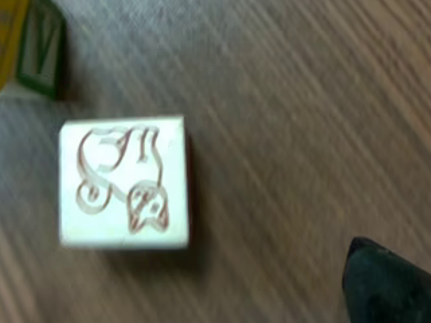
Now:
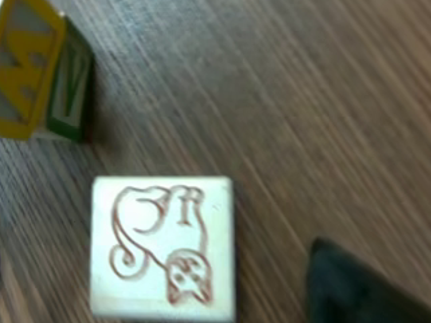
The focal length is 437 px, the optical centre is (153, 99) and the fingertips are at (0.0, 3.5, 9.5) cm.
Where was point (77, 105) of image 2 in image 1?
[49, 64]
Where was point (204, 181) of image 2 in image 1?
[161, 121]
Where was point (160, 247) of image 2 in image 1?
[121, 182]
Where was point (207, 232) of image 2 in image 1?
[163, 166]
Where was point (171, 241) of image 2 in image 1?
[130, 176]
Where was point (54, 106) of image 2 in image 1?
[24, 63]
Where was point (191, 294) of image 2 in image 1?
[149, 221]
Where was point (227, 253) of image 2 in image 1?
[181, 185]
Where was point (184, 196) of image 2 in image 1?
[142, 134]
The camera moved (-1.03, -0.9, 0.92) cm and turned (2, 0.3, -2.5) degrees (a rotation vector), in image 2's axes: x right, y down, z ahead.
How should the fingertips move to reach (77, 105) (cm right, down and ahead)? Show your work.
Same point in image 1: (49, 64)
Lens distortion: small
Without the rotation = (49, 64) rotated by (-2, -0.3, 2.5) degrees = (48, 75)
Parallax in y = 75 - 105 = -30 px
Pixels from centre = 75 - 99 = -24 px
Depth = (focal length * move down - pixels from centre * move ahead) / parallax = (437 * (-0.9) - (-24) * 0.92) / (-30) = (-393.3 - (-22.08)) / (-30) = -371.22 / (-30) = 12.4 cm
Right of the camera = (x - centre x) * depth / focal length = (77 - 153) * 12.4 / 437 = -2.2 cm
Down from the camera = (y - centre y) * depth / focal length = (105 - 99) * 12.4 / 437 = 0.2 cm
Offset = (right, down, depth) - fingertips = (-2.2, 0.2, 12.4) - (0.0, 3.5, 9.5) = (-2.2, -3.3, 2.9) cm
Between the fingers? no
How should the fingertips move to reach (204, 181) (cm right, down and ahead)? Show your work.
Same point in image 1: (161, 121)
Lens distortion: small
Without the rotation = (161, 121) rotated by (-2, -0.3, 2.5) degrees = (157, 137)
Parallax in x = 157 - 204 = -47 px
Pixels from centre = 157 - 153 = 4 px
Depth = (focal length * move right - pixels from centre * move ahead) / parallax = (437 * (-1.03) - 4 * 0.92) / (-47) = (-450.11 - 3.68) / (-47) = -453.79 / (-47) = 9.7 cm
Right of the camera = (x - centre x) * depth / focal length = (204 - 153) * 9.7 / 437 = 1.1 cm
Down from the camera = (y - centre y) * depth / focal length = (181 - 99) * 9.7 / 437 = 1.8 cm
Offset = (right, down, depth) - fingertips = (1.1, 1.8, 9.7) - (0.0, 3.5, 9.5) = (1.1, -1.7, 0.2) cm
Between the fingers? maybe
